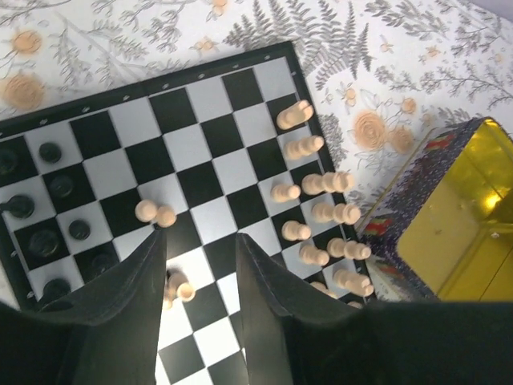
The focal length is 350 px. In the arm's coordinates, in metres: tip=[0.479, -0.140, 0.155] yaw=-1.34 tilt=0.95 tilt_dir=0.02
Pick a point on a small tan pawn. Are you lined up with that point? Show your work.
Small tan pawn: pixel (296, 114)
Going straight down, the gripper lands at: (156, 226)
Error right in the picture ≈ 0.104 m
Error up in the picture ≈ 0.090 m
Picture right, in the arm's axes = (cos(yaw), sin(yaw)) = (cos(-1.34), sin(-1.34)) = (0.229, -0.973)
Picture up, in the arm's axes = (-sin(yaw), cos(yaw)) = (0.973, 0.229)
Move = error right · picture right + error up · picture up = 0.104 · (0.229, -0.973) + 0.090 · (0.973, 0.229) = (0.111, -0.081) m
Target = tip + move = (0.479, -0.140) + (0.111, -0.081) = (0.590, -0.221) m
Distance to move = √(0.111² + (-0.081)²) = 0.137 m
Lined up (within 0.02 m)? 0.137 ≥ 0.02, so no
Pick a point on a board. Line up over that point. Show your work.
Board: pixel (174, 140)
Going straight down, the gripper lands at: (156, 226)
Error right in the picture ≈ 0.011 m
Error up in the picture ≈ 0.069 m
Picture right, in the arm's axes = (cos(yaw), sin(yaw)) = (cos(-1.34), sin(-1.34)) = (0.229, -0.973)
Picture up, in the arm's axes = (-sin(yaw), cos(yaw)) = (0.973, 0.229)
Move = error right · picture right + error up · picture up = 0.011 · (0.229, -0.973) + 0.069 · (0.973, 0.229) = (0.070, 0.005) m
Target = tip + move = (0.479, -0.140) + (0.070, 0.005) = (0.549, -0.135) m
Distance to move = √(0.070² + 0.005²) = 0.070 m
Lined up to begin with (within 0.02 m)? 0.070 ≥ 0.02, so no
